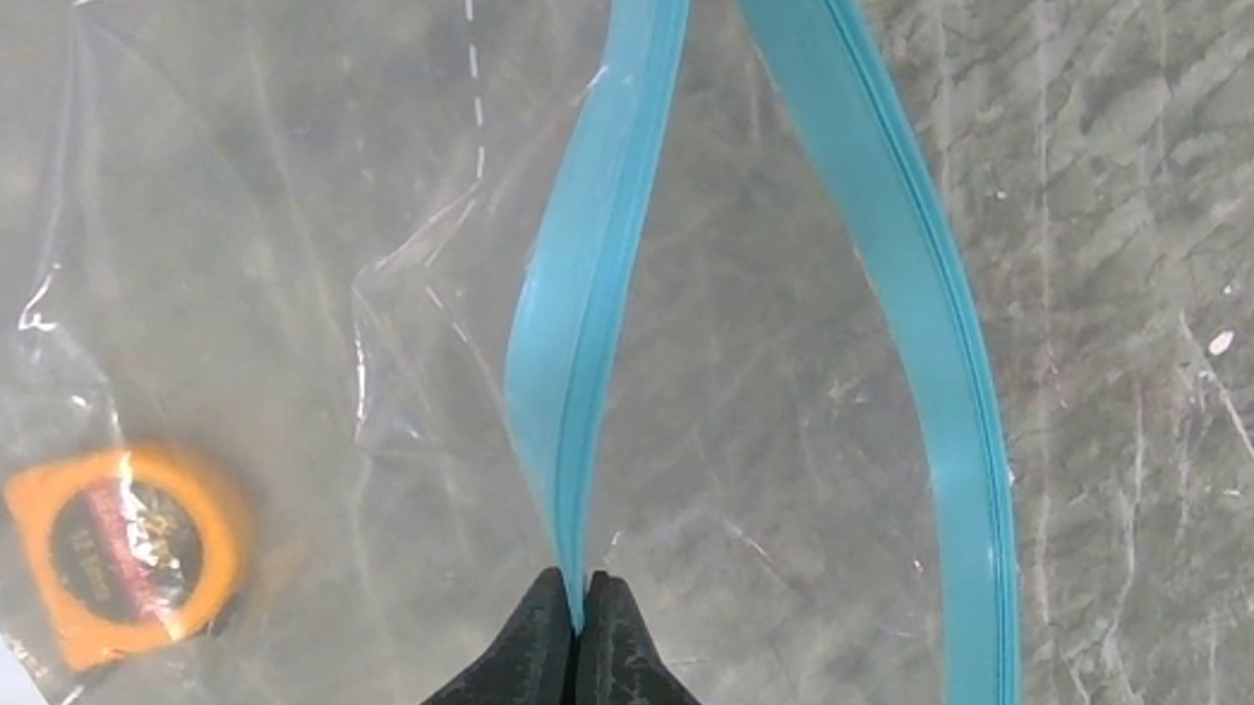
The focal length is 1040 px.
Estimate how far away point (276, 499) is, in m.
0.296
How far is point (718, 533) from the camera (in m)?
0.307
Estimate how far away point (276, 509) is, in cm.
29.6
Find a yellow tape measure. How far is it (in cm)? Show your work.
Pixel: (130, 514)
Endpoints: (35, 578), (242, 509)
Span in the image = √((242 - 35)² + (578 - 509)²) = 218 px
True span ≈ 6.4 cm
Depth = focal length × true span / span in the image = 1040 × 6.4 / 218 = 30.5 cm
